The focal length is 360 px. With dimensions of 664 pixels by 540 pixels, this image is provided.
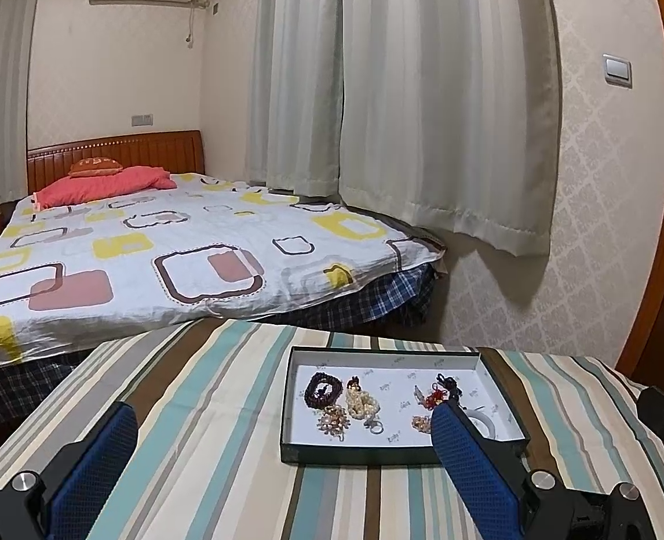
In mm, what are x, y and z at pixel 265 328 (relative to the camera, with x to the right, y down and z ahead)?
(-132, 115, 698)

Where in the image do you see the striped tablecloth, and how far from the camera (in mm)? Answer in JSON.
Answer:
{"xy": [262, 539], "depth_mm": 268}

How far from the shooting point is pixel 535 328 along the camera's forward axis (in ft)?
3.273

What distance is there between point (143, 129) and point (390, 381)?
2.640 meters

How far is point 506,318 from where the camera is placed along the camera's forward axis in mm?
1077

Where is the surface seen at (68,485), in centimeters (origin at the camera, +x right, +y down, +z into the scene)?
(-6.0, 5.0, 5.5)

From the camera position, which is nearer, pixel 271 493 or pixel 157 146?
pixel 271 493

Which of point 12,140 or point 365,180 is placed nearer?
point 365,180

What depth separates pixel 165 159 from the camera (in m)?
2.427

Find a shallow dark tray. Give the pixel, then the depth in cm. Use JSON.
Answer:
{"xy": [407, 456], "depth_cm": 37.2}

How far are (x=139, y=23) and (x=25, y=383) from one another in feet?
8.972

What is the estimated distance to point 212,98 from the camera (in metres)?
2.402

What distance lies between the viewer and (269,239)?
3.403 ft

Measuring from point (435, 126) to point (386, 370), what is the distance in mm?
816

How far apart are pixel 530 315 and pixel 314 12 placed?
145.3cm

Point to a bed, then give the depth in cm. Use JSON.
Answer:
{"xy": [170, 261], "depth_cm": 81.7}

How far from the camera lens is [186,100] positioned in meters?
2.461

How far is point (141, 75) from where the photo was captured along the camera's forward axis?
2.137 meters

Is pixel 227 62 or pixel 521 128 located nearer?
pixel 521 128

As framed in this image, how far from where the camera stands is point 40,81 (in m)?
1.596
